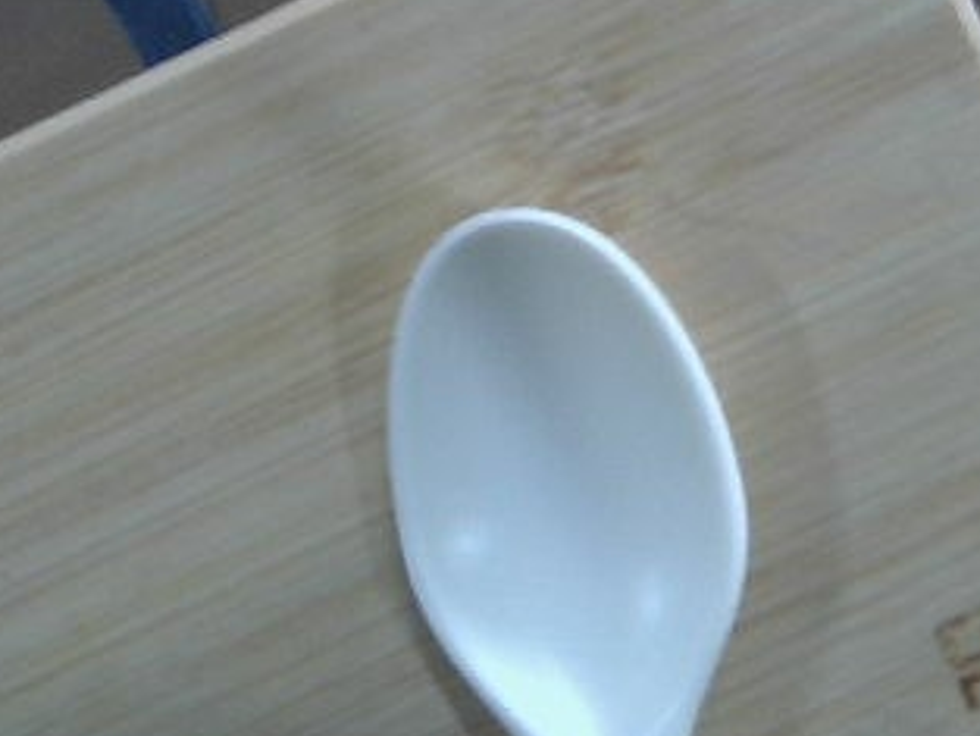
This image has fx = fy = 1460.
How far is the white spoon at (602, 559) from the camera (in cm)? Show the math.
Physical size ≈ 3.4 cm
Opposite edges: (405, 559), (743, 559)
Apparent size = 743 − 405 = 338 px
Depth = focal length × physical size ÷ apparent size = 1460 × 3.4 ÷ 338 = 14.7 cm
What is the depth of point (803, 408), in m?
0.148
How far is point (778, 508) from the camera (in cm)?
14.9
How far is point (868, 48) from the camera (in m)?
0.146
